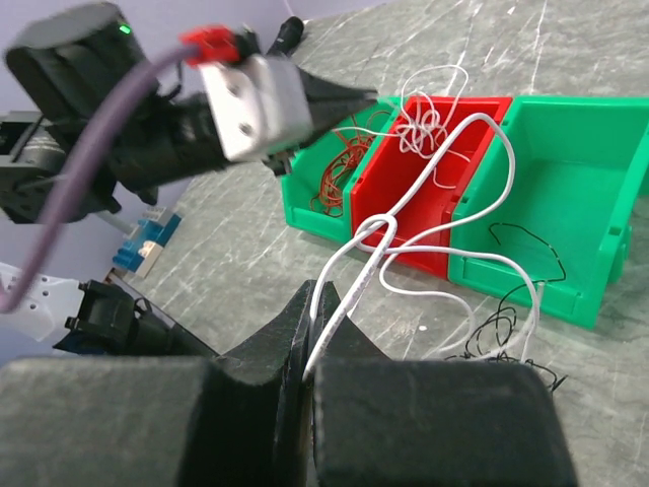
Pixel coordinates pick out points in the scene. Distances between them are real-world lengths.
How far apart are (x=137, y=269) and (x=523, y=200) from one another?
62.0 cm

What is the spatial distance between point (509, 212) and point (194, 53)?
1.094 feet

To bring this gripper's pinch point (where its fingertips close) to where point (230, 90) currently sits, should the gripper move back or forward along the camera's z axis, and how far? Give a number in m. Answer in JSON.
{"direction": "forward", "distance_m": 0.048}

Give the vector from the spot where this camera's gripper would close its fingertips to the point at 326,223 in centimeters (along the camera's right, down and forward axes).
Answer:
(-0.3, -4.0, 32.8)

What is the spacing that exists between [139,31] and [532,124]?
696 millimetres

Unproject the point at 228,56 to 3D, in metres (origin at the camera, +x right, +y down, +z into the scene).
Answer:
(-0.049, -0.088, 0.187)

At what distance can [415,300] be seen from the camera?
411mm

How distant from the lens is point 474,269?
34.8 centimetres

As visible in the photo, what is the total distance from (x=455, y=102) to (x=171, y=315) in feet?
1.625

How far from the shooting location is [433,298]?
0.402 m

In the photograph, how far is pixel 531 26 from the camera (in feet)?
1.742

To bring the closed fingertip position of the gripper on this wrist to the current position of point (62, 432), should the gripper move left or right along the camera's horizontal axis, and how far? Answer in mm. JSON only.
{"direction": "left", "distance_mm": 16}

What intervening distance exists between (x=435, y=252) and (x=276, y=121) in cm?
22.5

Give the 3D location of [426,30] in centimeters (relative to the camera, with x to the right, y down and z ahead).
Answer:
(15.4, -34.8, 65.3)

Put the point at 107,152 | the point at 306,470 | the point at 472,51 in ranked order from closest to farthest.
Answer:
the point at 306,470, the point at 107,152, the point at 472,51

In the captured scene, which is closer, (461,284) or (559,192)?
(461,284)

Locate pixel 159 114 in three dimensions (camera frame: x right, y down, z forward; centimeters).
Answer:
(-11.9, -8.7, 27.1)

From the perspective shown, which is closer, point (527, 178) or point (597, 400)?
point (597, 400)

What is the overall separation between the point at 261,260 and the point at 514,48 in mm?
449

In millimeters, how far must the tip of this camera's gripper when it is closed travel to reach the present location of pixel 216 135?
171

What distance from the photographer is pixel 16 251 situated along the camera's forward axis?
65.1 cm

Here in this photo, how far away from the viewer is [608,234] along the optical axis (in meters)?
0.272

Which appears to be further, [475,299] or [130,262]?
[130,262]

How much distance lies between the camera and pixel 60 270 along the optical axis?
0.708 meters

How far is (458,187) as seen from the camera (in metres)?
0.358

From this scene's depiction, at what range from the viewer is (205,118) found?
0.270 meters

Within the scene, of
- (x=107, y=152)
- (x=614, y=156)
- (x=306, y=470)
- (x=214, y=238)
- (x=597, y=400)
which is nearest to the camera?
(x=306, y=470)
